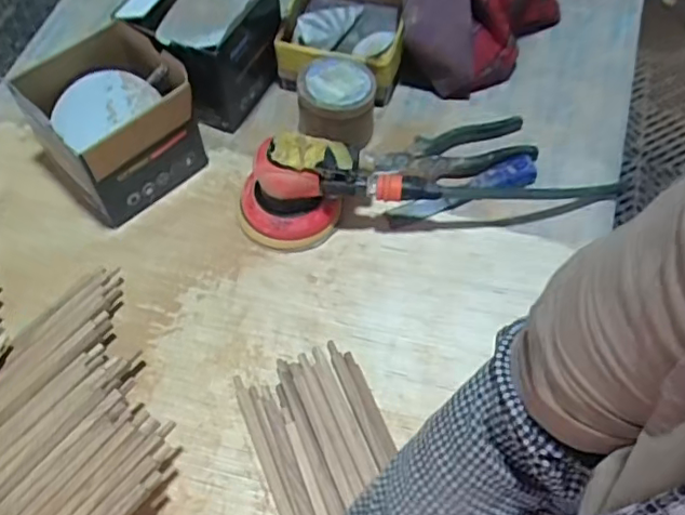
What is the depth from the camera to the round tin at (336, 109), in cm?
69.1
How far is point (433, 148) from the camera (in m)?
0.673
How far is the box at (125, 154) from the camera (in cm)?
66.2
